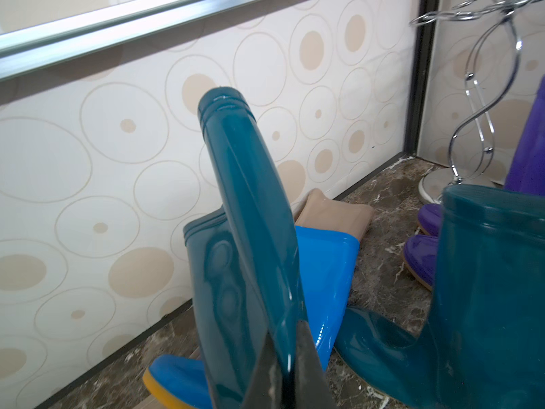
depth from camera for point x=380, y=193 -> 56.0cm
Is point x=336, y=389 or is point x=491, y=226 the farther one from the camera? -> Point x=336, y=389
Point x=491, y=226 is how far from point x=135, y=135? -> 41.5cm
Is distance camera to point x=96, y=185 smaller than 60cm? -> Yep
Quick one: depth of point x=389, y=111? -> 60.6cm
